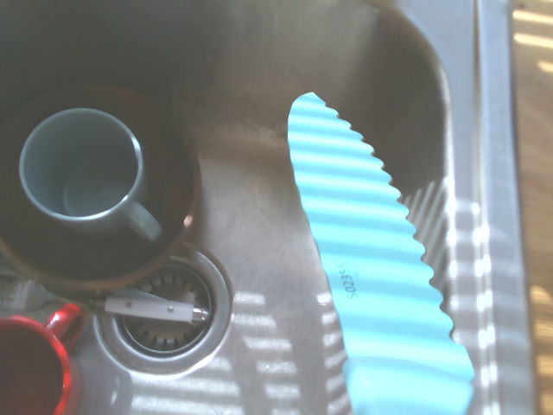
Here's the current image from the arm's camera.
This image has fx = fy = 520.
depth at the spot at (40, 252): 411 mm
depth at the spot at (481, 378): 268 mm
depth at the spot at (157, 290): 475 mm
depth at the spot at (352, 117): 456 mm
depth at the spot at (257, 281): 477 mm
